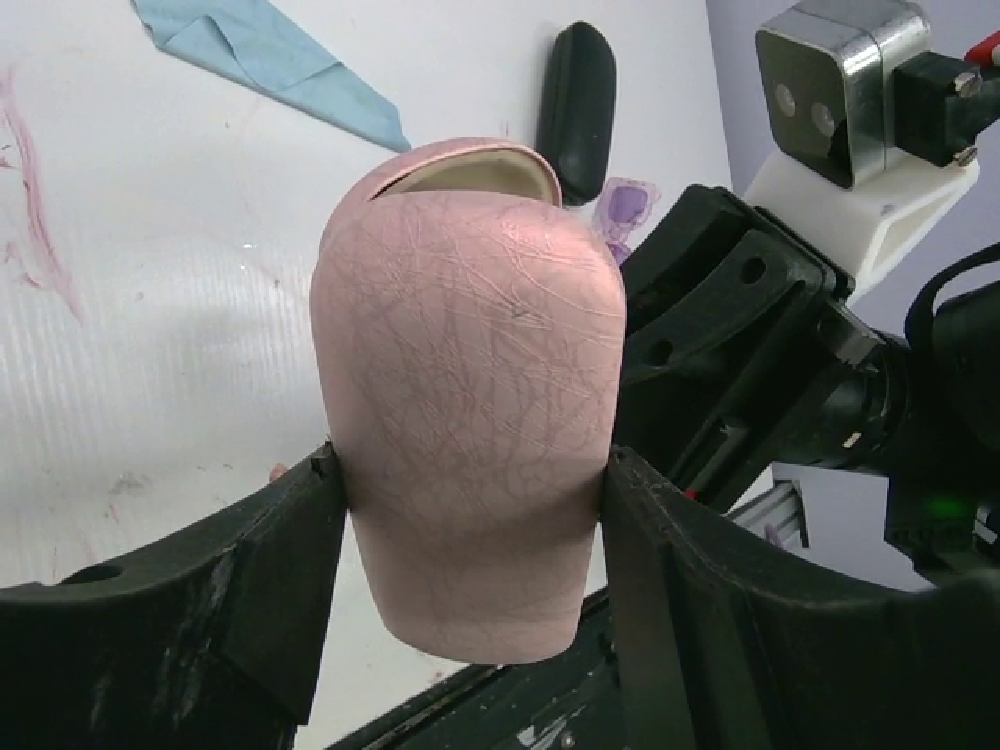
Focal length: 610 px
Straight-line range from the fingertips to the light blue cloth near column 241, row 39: 31 centimeters.
